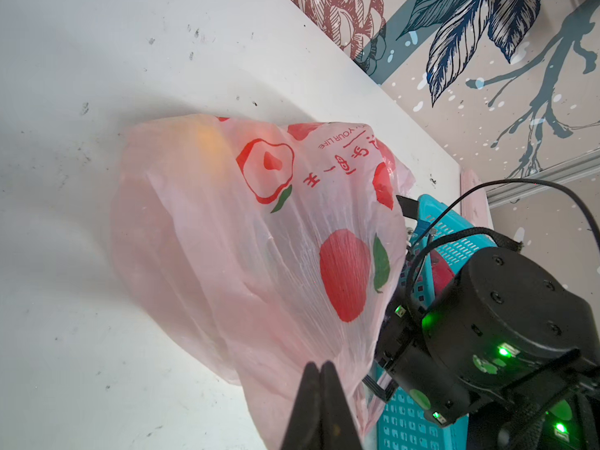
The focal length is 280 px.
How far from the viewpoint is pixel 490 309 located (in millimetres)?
130

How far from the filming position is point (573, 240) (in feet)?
2.238

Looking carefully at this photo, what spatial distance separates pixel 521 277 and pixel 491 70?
613mm

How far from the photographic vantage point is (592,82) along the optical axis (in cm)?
54.9

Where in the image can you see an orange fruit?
(204, 139)

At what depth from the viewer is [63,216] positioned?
21.7cm

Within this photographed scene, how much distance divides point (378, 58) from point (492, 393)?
59.5cm

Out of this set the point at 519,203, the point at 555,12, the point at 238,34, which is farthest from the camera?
the point at 519,203

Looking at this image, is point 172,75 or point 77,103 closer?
point 77,103

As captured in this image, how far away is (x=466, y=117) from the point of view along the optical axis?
66.5 cm

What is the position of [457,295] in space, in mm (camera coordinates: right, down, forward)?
(86, 36, 147)

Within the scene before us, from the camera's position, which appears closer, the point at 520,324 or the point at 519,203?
the point at 520,324

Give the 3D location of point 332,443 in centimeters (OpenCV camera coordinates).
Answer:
(0.8, 4.6, 6.3)

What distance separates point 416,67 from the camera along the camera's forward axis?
0.579m

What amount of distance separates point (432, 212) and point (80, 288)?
373 mm

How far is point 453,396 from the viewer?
6.85 inches

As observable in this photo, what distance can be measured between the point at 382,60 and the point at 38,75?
558mm

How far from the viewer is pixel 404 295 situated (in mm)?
206
